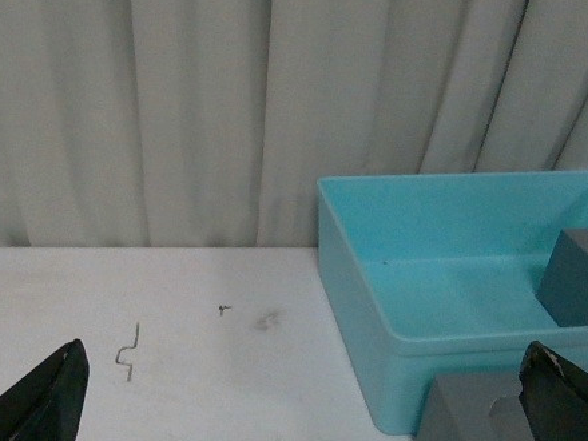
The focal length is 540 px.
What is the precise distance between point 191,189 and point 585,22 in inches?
15.63

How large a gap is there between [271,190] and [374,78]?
0.150m

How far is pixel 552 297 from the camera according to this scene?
20.77 inches

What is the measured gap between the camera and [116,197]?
1.818 ft

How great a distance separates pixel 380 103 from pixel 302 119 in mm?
81

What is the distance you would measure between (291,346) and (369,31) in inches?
11.26

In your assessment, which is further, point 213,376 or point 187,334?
point 187,334

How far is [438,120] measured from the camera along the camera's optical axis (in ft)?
1.761

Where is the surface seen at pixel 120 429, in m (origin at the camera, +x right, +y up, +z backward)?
(-0.128, -0.155, -0.380)

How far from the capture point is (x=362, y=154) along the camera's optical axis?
55.2 cm

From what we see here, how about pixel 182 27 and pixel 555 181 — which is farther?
pixel 555 181

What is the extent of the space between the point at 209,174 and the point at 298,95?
0.125 meters

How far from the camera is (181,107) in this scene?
49.7 cm

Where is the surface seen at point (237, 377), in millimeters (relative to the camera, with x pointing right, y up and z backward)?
(-47, -130, -435)

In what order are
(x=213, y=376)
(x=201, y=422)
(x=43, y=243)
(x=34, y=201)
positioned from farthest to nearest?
(x=43, y=243) > (x=34, y=201) > (x=213, y=376) > (x=201, y=422)

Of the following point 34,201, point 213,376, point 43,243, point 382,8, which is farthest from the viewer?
point 43,243

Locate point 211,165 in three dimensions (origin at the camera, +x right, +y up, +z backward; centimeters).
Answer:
(-8.4, 5.6, -54.1)

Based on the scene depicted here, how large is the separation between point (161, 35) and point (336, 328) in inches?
11.99

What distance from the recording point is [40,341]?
17.83 inches

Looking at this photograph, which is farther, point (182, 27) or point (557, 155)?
point (557, 155)

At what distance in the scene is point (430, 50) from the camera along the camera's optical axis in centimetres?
51.2

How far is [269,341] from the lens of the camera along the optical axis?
0.476m

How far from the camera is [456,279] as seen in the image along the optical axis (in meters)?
0.577
